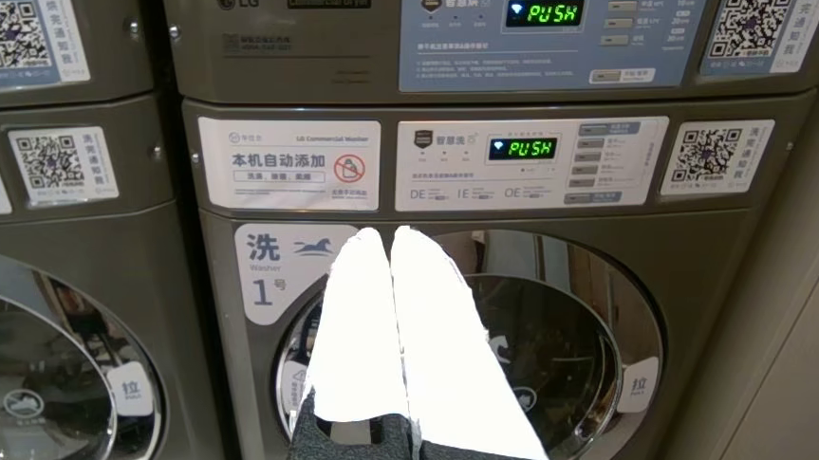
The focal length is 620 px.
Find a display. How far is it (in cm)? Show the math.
Pixel: (530, 11)
Opposite edges: (506, 13), (582, 12)
Apparent size = √((582 - 506)² + (13 - 12)²) = 76 px
Actual size ≈ 6.8 cm
Distance from the camera = focal length · actual size / apparent size = 620 · 6.8 / 76 = 55.5 cm
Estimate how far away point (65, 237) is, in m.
0.70
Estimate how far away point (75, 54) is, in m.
0.59
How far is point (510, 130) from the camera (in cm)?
60.8
